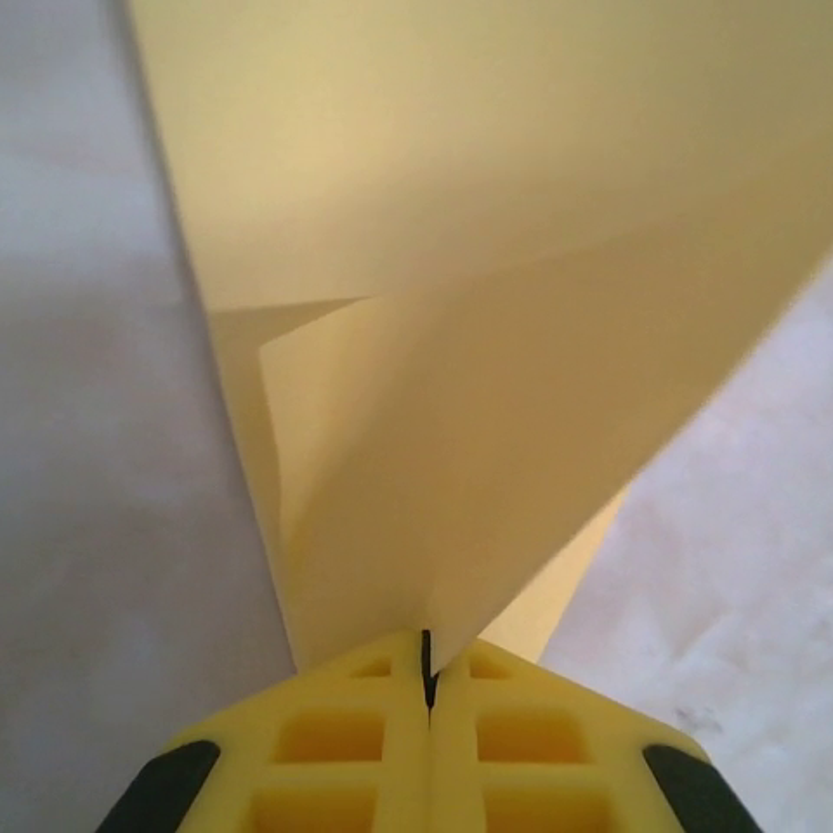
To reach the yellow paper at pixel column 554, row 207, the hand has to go right.
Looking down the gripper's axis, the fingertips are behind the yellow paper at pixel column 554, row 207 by 1.5 inches.
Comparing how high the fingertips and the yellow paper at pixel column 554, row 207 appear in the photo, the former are lower.
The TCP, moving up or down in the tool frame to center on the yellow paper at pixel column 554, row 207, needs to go 2.2 inches up.
